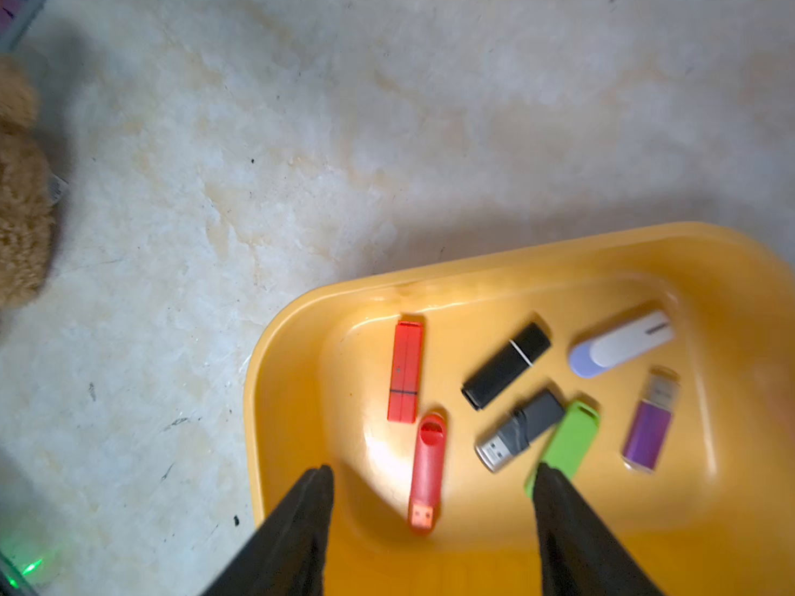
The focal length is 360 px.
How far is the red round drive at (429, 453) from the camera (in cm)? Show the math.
Real size ≈ 6.4 cm
Edge pixels: (421, 529), (434, 412)
Apparent size = √((434 - 421)² + (529 - 412)²) = 118 px
Depth = focal length · real size / apparent size = 360 · 6.4 / 118 = 19.5 cm
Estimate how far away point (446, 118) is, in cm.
21.9
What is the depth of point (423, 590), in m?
0.20
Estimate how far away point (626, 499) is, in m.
0.20
